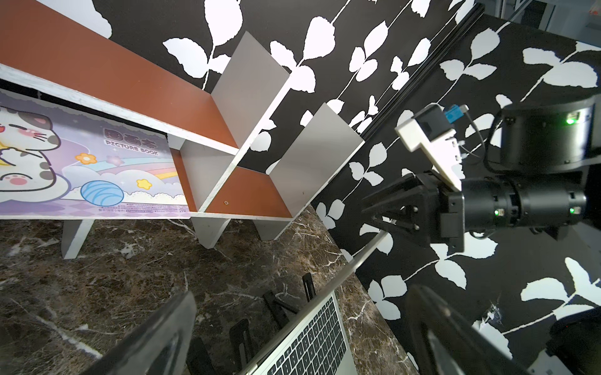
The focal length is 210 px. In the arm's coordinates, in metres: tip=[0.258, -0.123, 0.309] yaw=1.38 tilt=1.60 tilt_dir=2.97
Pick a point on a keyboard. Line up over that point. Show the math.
Keyboard: at (312, 347)
Going straight down, the gripper lands: below the picture
Offset right in the picture ≈ 0.199 m
Offset up in the picture ≈ 0.144 m
Picture right, in the arm's axes = (cos(yaw), sin(yaw)) = (cos(1.38), sin(1.38)) = (0.190, 0.982)
Picture up, in the arm's axes = (-sin(yaw), cos(yaw)) = (-0.982, 0.190)
Move = offset right · picture right + offset up · picture up = 0.199 · (0.190, 0.982) + 0.144 · (-0.982, 0.190) = (-0.104, 0.223) m
Target = tip + move = (0.258, -0.123) + (-0.104, 0.223) = (0.154, 0.100) m
Length of the move = √((-0.104)² + 0.223²) = 0.246 m
Lined up before moving (within 0.02 m)? 0.246 ≥ 0.02, so no
